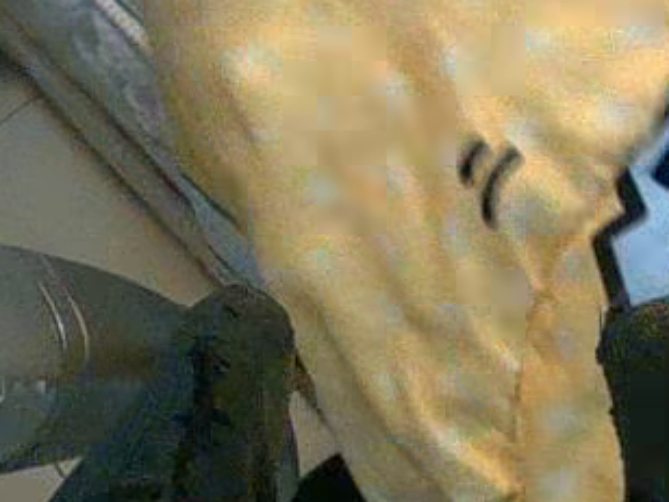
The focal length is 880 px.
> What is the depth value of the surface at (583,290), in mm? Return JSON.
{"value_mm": 242}
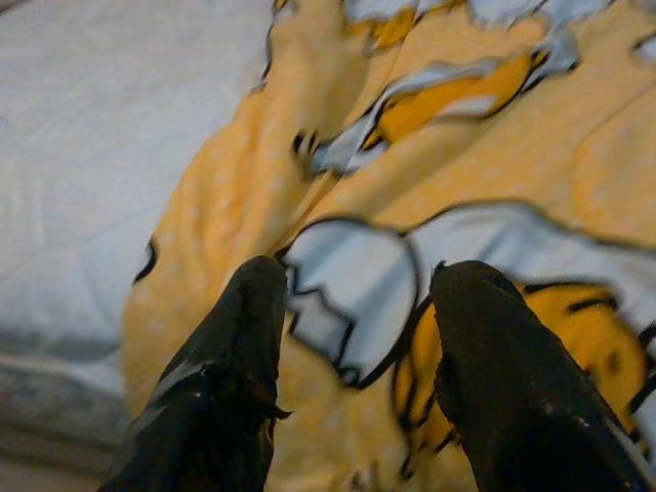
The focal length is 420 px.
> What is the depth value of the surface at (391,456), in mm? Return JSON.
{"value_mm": 250}
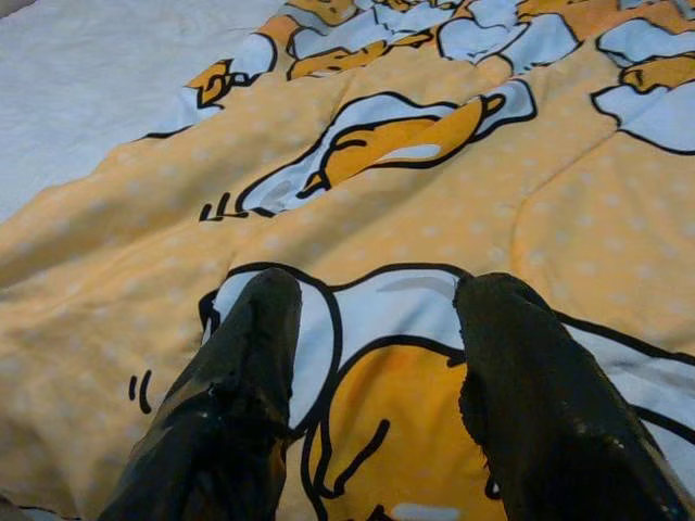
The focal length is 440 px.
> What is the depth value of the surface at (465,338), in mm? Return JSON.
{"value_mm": 99}
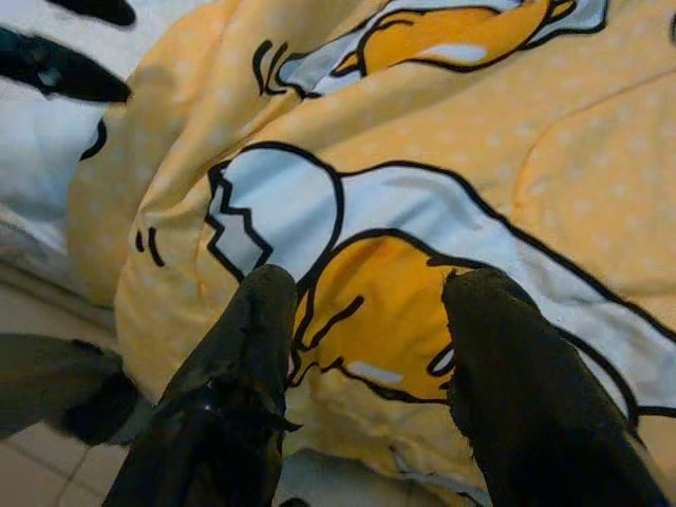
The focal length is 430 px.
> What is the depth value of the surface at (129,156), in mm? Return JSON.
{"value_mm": 300}
